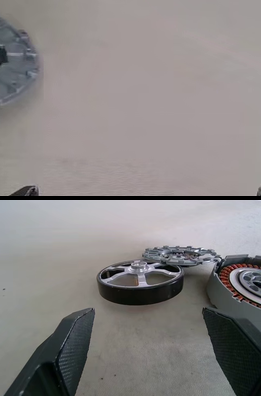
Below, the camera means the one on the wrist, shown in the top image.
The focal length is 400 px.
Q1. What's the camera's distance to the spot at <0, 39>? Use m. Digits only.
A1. 0.222

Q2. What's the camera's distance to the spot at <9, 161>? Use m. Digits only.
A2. 0.180

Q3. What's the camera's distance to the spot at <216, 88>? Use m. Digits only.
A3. 0.228

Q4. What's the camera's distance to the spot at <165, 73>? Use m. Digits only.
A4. 0.231

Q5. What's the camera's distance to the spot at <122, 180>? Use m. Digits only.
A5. 0.182

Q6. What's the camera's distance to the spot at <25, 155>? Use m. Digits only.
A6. 0.183

